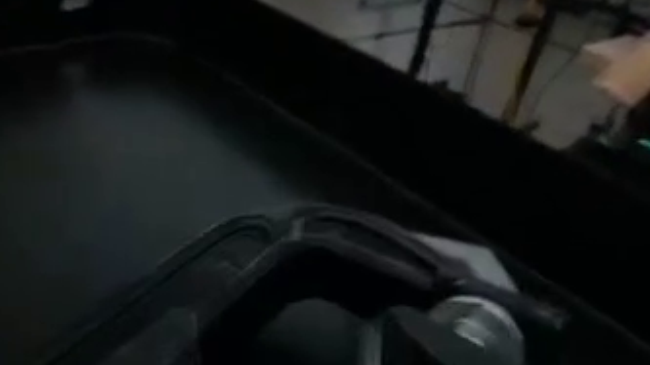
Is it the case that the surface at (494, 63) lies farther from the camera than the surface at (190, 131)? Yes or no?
yes
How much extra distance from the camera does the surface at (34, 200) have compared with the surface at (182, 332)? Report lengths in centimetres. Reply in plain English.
Along the optical axis, the surface at (34, 200) is offset behind the surface at (182, 332) by 9.9 cm.
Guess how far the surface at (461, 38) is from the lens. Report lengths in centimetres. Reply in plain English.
From the lens, the surface at (461, 38) is about 343.5 cm away.
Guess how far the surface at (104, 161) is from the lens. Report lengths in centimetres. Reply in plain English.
The surface at (104, 161) sits 21.8 cm from the camera.
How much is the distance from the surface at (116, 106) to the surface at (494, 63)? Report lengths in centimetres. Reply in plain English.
The direct distance between the surface at (116, 106) and the surface at (494, 63) works out to 306.1 cm.
